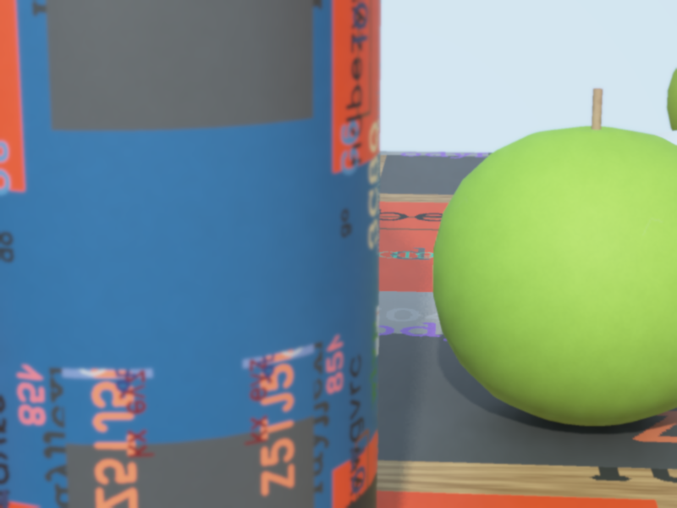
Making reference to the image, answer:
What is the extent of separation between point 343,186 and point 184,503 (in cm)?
5.1

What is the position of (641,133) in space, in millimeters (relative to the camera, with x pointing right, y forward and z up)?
(76, 370, 30)

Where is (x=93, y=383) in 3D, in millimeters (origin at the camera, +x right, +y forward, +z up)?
(-34, 202, -18)

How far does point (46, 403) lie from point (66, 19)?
0.05 meters

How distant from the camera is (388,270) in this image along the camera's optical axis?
0.54 metres

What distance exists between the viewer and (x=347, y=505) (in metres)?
0.23

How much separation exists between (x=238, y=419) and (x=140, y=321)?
21 mm

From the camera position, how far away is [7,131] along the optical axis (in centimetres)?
19.6

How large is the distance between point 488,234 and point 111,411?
165mm

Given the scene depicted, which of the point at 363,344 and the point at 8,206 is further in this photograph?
the point at 363,344

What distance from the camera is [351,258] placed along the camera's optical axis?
0.22 meters

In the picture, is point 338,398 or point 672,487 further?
point 672,487

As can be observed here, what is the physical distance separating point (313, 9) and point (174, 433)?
0.202 feet

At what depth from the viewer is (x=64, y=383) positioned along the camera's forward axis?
202mm

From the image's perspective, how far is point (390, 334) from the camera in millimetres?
455

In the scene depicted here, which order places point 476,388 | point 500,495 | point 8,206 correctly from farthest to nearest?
point 476,388 → point 500,495 → point 8,206

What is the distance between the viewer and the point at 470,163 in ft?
2.48

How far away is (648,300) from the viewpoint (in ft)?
1.11

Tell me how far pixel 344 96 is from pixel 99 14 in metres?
0.04

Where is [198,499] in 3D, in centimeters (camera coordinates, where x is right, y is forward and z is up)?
(-2.0, 20.7, -3.5)

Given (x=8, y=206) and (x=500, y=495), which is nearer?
(x=8, y=206)

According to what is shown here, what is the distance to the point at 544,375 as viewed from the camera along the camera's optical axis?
0.35m

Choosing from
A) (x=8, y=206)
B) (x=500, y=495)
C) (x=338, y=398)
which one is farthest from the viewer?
(x=500, y=495)
